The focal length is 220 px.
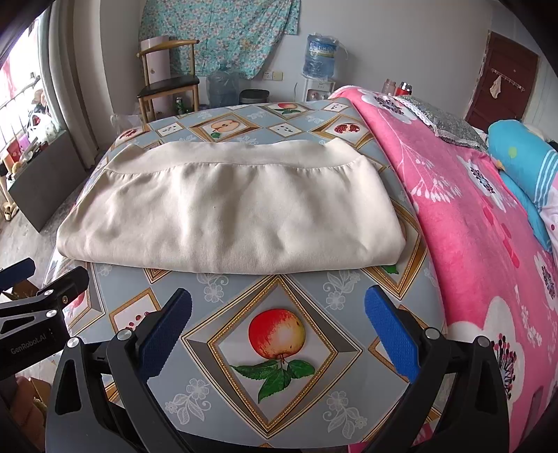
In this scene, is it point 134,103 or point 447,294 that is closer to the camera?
point 447,294

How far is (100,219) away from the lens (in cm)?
24.1

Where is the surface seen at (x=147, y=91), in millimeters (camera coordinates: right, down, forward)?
(-806, -874, 957)

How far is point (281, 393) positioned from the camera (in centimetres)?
15.7

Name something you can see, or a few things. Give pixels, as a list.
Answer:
- pink flowered blanket (481, 215)
- blue pillow (523, 164)

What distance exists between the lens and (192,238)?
0.712ft

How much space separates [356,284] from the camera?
235 millimetres

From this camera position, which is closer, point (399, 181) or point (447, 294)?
point (447, 294)

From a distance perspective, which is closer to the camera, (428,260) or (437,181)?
(428,260)

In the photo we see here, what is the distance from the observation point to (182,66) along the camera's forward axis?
1.315m

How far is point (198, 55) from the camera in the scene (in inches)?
50.58

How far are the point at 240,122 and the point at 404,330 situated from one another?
53.4 cm

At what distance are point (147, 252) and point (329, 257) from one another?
20.1cm

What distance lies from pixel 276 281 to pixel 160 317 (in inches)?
6.47

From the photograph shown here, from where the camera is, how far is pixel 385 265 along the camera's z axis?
0.769ft

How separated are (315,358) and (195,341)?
120mm

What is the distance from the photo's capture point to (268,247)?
22.2 centimetres

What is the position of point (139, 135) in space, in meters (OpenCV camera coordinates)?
(-0.360, -0.251, 0.443)
